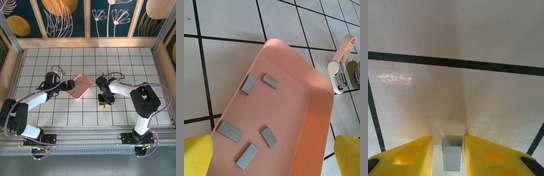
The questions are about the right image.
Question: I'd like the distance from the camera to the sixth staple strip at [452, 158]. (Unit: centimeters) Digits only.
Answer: 9.3

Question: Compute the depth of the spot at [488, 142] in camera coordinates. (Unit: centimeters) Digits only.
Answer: 7.8

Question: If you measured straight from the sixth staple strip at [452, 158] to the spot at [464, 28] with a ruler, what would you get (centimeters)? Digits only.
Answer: 7.8

